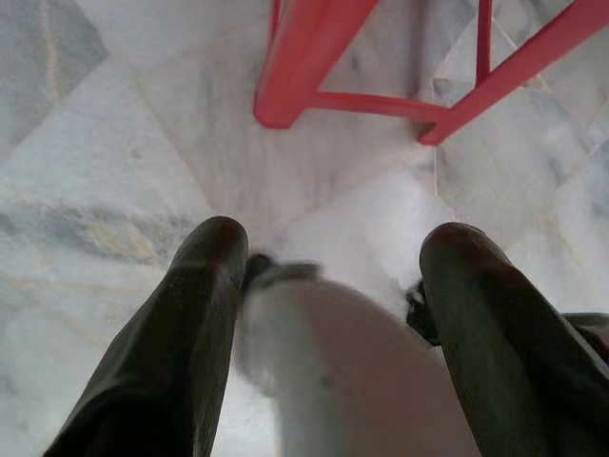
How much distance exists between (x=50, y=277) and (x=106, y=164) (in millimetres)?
188

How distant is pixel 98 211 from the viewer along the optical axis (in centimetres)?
59.0

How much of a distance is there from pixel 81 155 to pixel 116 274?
188mm

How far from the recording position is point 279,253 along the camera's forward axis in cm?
64.3

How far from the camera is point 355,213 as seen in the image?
2.191 ft

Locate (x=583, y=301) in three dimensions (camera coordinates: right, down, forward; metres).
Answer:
(0.552, 0.137, 0.769)

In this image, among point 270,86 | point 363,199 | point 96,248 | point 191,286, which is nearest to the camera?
point 191,286

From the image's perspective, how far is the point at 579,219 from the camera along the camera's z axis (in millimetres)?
762

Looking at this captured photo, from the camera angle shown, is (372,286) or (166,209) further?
(372,286)

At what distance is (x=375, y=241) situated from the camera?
67.6 centimetres

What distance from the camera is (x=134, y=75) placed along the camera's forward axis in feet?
1.962

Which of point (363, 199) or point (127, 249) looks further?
point (363, 199)

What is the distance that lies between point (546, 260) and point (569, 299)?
95 mm

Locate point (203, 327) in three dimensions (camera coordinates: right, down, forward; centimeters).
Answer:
(-1.7, 1.5, 6.3)

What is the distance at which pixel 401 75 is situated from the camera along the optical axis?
0.679 metres

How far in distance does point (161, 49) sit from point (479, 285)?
659mm

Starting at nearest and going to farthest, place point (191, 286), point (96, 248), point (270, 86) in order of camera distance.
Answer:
point (191, 286) → point (270, 86) → point (96, 248)

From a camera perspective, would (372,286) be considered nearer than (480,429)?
No

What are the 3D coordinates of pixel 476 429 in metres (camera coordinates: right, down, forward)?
(0.032, 0.037, 0.073)

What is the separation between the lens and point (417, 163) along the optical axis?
689 mm

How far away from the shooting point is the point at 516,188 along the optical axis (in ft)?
2.399

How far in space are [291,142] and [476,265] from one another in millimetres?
585

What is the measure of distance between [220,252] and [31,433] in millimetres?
700
